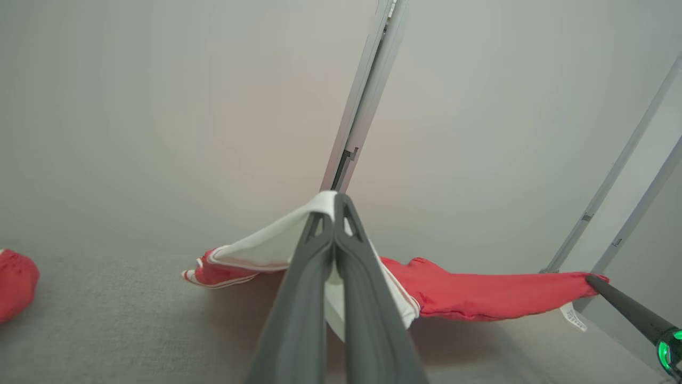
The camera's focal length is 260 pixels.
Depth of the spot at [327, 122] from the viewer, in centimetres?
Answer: 59
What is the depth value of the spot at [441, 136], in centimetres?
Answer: 69
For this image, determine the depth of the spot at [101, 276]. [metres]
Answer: 0.27
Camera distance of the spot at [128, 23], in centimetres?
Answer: 43
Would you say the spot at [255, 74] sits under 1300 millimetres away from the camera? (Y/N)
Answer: Y
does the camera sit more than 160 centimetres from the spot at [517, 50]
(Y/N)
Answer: N
